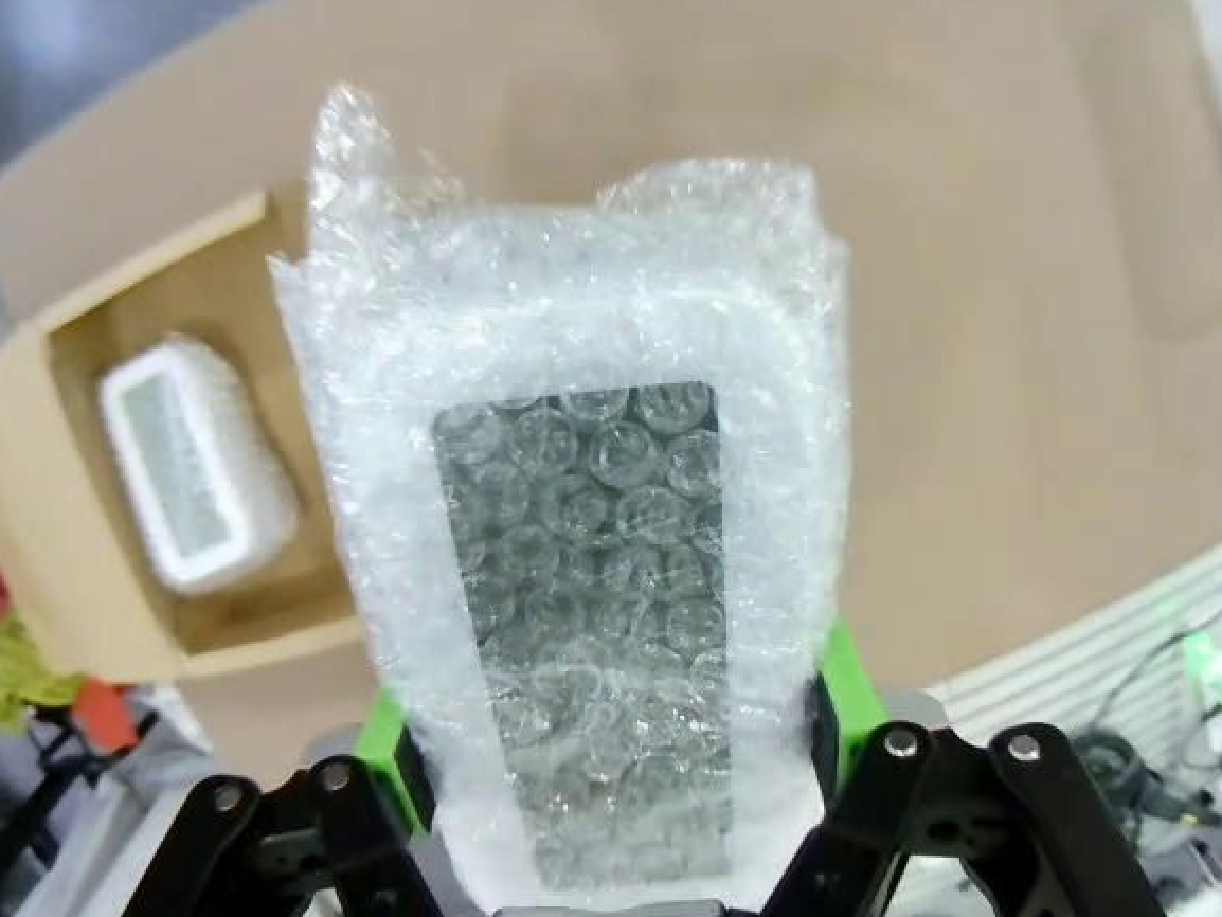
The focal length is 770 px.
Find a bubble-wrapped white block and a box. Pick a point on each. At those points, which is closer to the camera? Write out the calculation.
Bubble-wrapped white block: pixel (577, 411), depth ≈ 10.3 cm
Box: pixel (22, 426), depth ≈ 39.2 cm
Comparison: 10.3 < 39.2
Closer to the camera: bubble-wrapped white block
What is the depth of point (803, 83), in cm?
42.0
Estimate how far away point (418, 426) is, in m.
0.103
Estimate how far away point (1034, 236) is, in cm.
44.2
